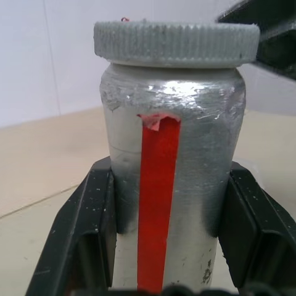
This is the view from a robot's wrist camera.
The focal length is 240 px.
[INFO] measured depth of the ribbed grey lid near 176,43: 6 centimetres
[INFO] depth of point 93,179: 7 centimetres
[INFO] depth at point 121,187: 7 centimetres
